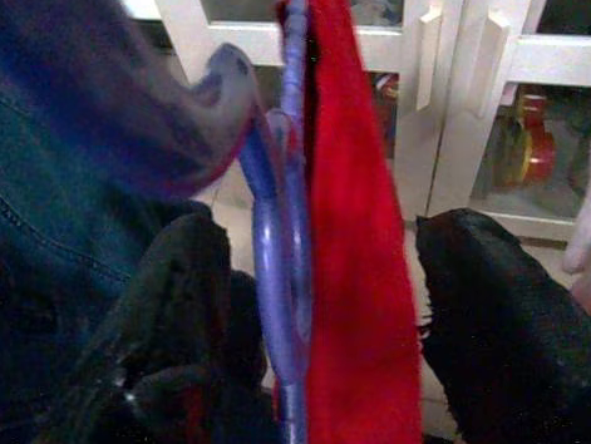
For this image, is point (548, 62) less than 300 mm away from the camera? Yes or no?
No.
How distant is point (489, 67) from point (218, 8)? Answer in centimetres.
33.9 cm.
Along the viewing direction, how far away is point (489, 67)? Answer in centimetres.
54.6 cm.
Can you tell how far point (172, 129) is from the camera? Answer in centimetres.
5.6 cm.
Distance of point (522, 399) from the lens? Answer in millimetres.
64 mm.
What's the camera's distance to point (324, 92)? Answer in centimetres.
15.0 cm.
